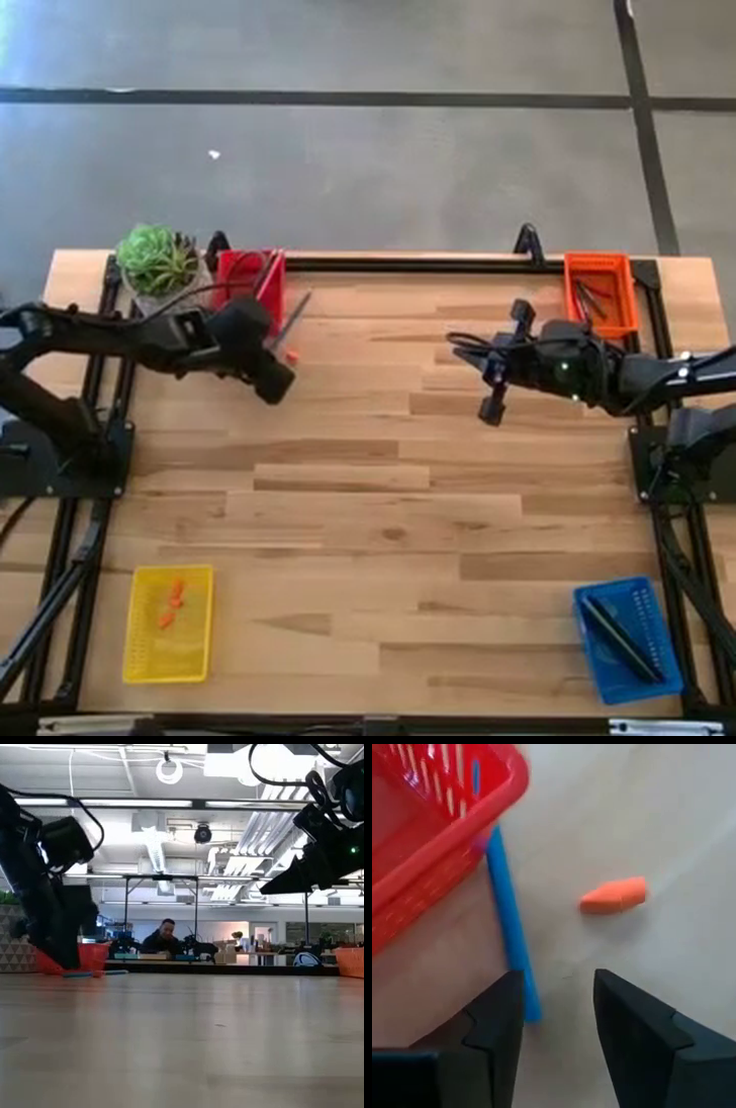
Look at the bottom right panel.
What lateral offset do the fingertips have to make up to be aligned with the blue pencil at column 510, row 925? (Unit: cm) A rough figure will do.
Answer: left 2 cm
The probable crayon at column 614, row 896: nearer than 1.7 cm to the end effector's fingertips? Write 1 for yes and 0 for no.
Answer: 0
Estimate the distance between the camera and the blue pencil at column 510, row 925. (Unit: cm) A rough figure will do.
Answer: 12 cm
